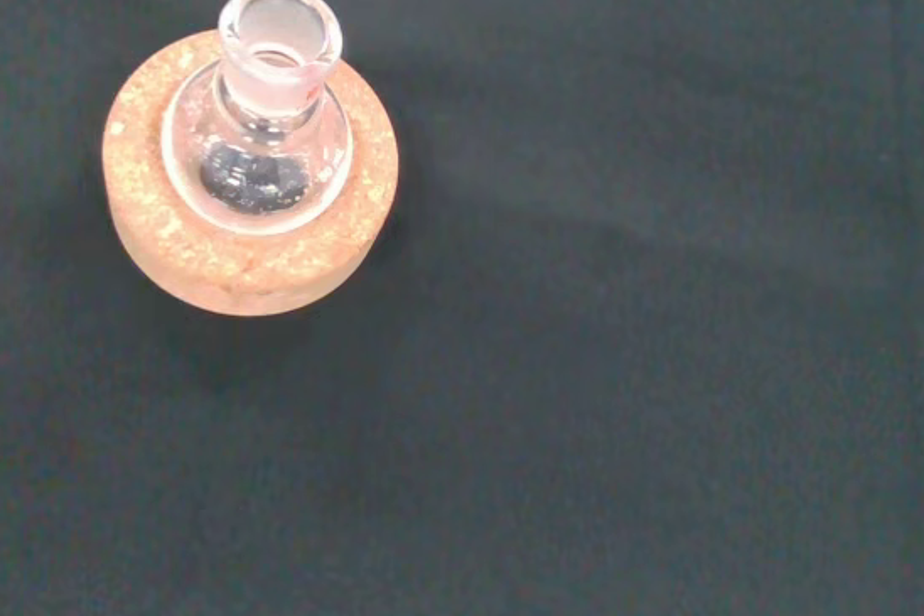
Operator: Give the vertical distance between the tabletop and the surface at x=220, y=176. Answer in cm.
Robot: 3.6 centimetres
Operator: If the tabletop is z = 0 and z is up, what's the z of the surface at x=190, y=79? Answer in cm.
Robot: 3.9 centimetres
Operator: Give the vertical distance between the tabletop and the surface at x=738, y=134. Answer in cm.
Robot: 0.0 centimetres
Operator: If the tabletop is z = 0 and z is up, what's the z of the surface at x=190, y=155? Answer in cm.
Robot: 3.6 centimetres
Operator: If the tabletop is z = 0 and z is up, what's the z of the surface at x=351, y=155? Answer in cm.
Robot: 3.5 centimetres
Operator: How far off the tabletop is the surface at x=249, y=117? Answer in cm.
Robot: 6.3 centimetres
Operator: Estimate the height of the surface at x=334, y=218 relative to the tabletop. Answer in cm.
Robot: 3.0 centimetres
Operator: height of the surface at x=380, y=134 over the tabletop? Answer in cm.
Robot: 2.8 centimetres
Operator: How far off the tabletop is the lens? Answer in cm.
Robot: 29.6 centimetres
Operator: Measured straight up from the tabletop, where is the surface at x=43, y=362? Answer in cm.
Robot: 0.0 centimetres
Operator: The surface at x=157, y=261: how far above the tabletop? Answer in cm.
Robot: 2.3 centimetres
